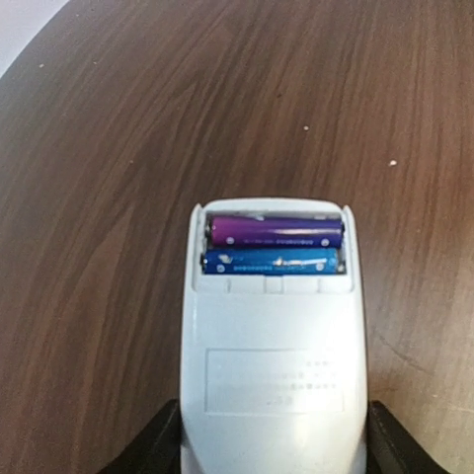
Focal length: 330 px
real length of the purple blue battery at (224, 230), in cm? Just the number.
4.2
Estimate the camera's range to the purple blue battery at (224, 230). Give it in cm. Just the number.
10.4
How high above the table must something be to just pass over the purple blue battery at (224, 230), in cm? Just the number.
2.6
